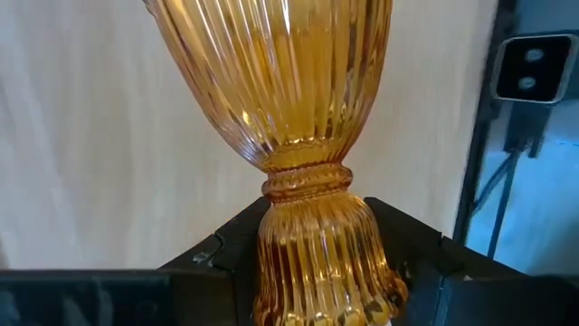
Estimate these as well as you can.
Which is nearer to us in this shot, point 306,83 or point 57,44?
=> point 306,83
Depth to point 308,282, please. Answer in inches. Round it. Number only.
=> 3
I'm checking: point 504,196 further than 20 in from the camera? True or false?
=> false
